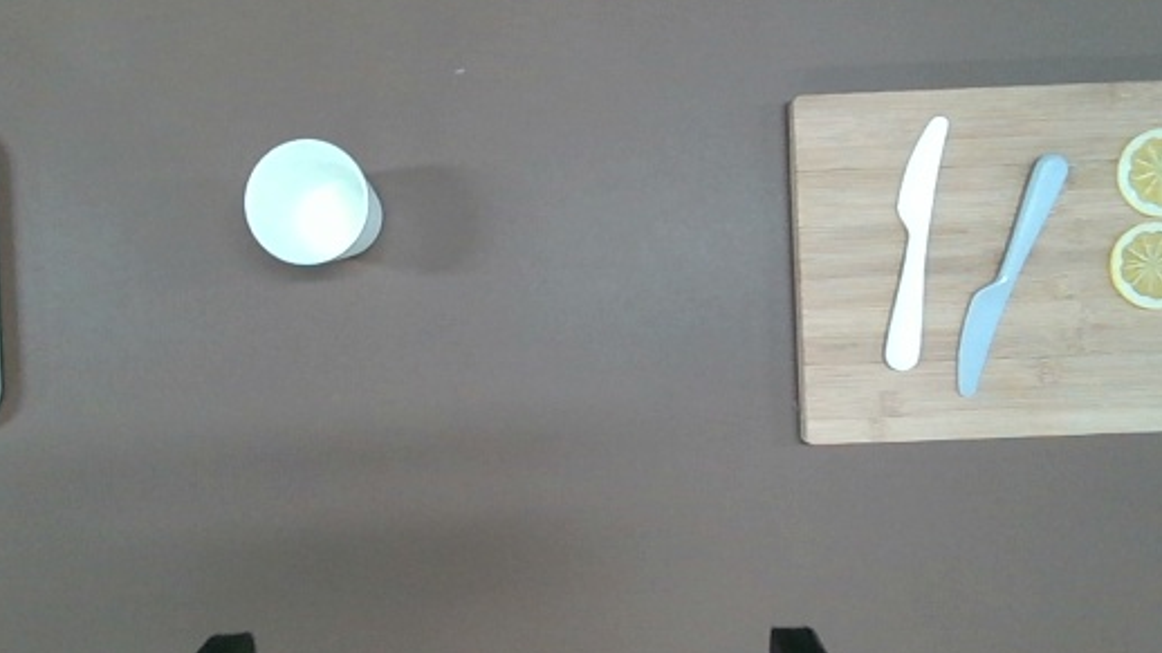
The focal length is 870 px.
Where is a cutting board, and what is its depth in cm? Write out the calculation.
Pixel: (1082, 360)
Edges: (1034, 88), (1046, 433)
Size in the image = √((1046 - 1034)² + (433 - 88)²) = 345 px
Real size ≈ 23.5 cm
Distance from the camera = focal length · real size / size in the image = 870 · 23.5 / 345 = 59.3 cm
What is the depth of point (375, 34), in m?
0.607
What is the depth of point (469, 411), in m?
0.609
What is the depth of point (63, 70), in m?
0.612
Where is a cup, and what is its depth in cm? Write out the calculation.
Pixel: (312, 207)
Edges: (281, 147), (337, 259)
Size in the image = √((337 - 281)² + (259 - 147)²) = 125 px
Real size ≈ 7.6 cm
Distance from the camera = focal length · real size / size in the image = 870 · 7.6 / 125 = 52.9 cm
